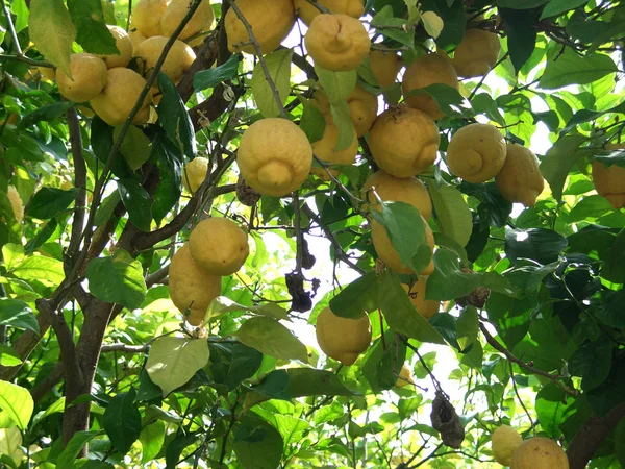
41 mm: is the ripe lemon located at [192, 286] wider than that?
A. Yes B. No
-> A. Yes
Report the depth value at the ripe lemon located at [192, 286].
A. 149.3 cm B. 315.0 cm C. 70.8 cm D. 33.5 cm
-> A. 149.3 cm
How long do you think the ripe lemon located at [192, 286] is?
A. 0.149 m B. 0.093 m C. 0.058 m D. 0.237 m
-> B. 0.093 m
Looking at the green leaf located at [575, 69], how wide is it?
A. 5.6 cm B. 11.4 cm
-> A. 5.6 cm
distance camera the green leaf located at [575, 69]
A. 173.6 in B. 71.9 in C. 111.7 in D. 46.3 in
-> B. 71.9 in
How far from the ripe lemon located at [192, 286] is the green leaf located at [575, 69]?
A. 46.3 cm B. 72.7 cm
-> B. 72.7 cm
